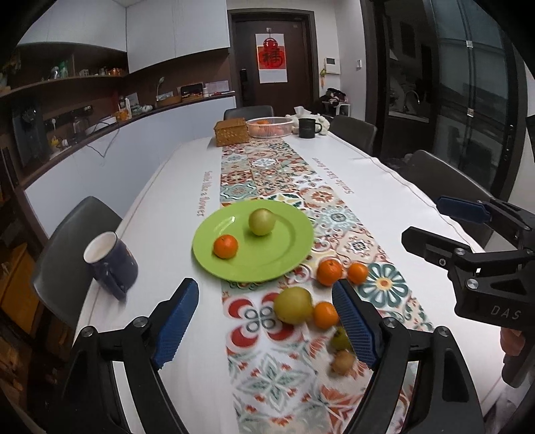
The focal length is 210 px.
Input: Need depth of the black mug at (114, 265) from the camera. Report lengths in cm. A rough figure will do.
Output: Roughly 27 centimetres from the viewpoint.
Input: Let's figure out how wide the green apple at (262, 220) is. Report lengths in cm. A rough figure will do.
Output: I'd say 5 centimetres.
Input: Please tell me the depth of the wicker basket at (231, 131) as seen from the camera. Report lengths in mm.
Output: Approximately 889 millimetres.
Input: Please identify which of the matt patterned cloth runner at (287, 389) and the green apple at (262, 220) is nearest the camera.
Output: the matt patterned cloth runner
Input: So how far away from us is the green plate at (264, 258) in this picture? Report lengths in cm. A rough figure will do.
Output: 34 centimetres or so.
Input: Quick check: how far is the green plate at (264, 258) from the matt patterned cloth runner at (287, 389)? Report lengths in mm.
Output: 210 millimetres or so.
